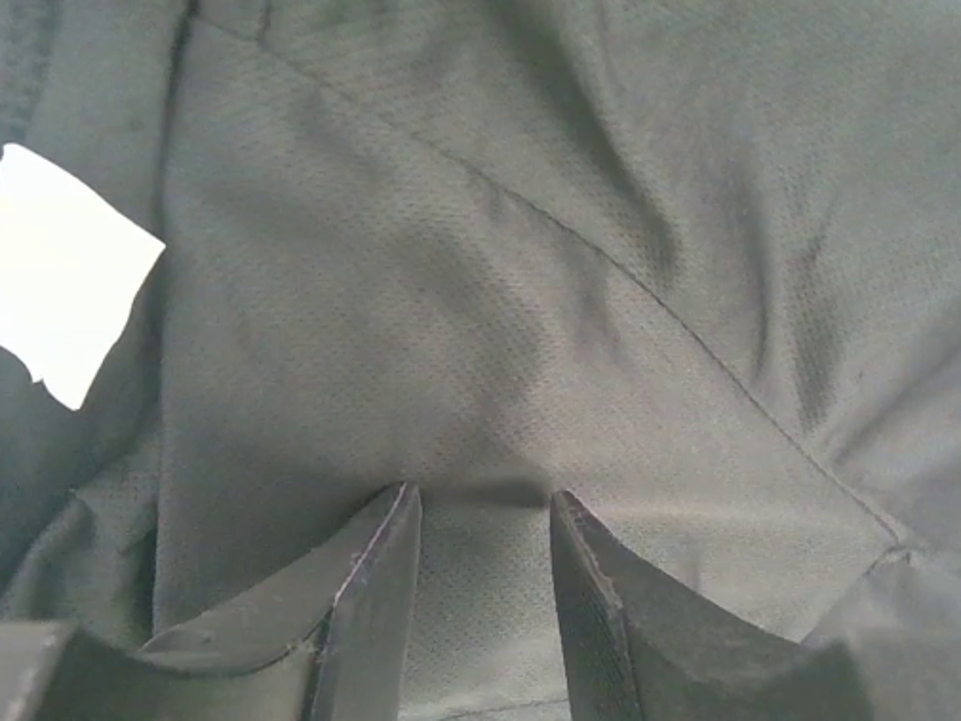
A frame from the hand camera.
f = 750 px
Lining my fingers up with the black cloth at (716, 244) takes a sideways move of 44mm to the right.
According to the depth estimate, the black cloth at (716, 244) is 138mm from the camera.
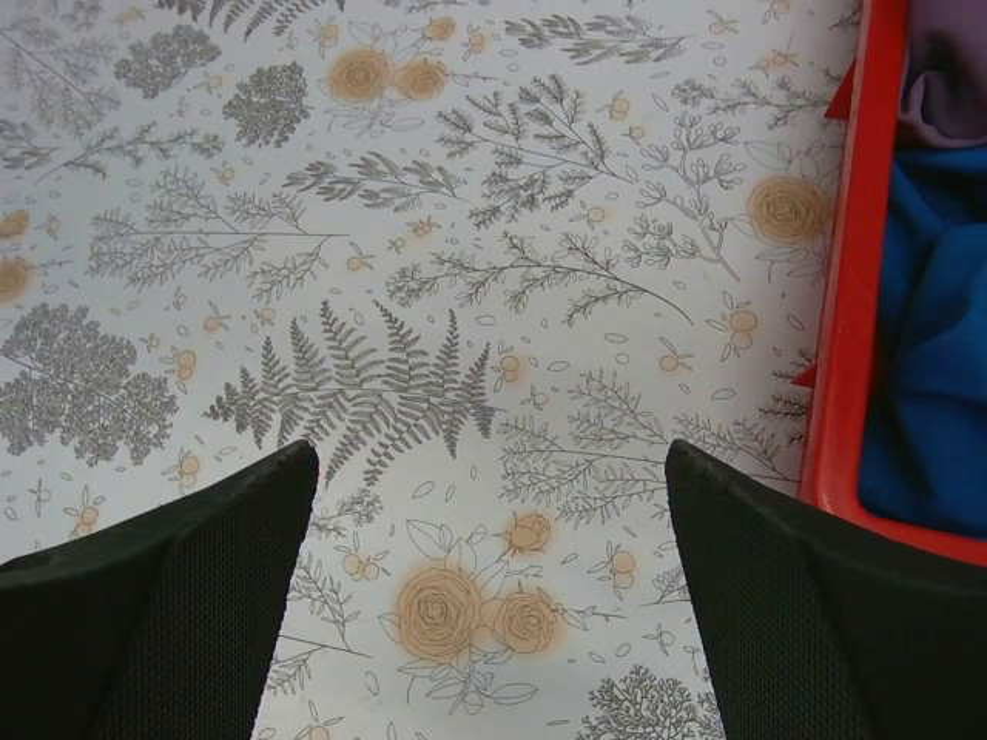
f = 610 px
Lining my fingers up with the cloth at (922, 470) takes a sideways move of 160mm to the right.
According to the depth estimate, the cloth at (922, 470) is 222mm from the camera.
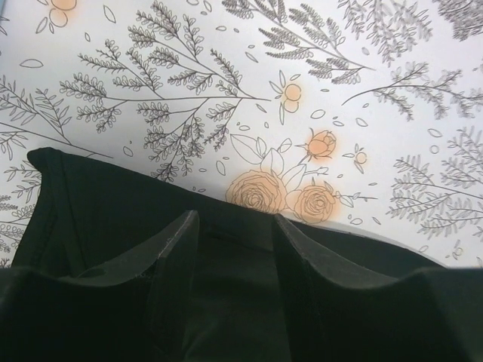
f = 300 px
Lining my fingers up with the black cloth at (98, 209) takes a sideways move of 81mm to the left.
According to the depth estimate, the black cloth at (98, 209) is 176mm from the camera.
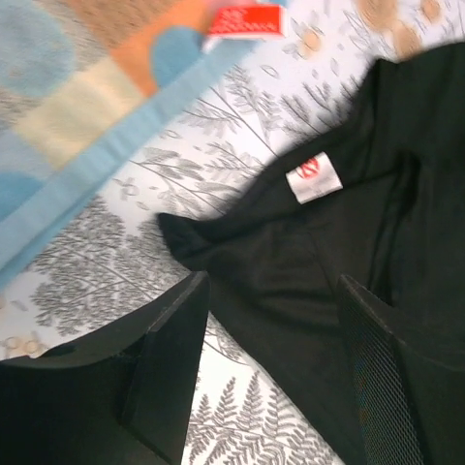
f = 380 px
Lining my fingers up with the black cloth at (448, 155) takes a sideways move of 149mm to the right.
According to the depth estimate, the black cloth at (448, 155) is 321mm from the camera.
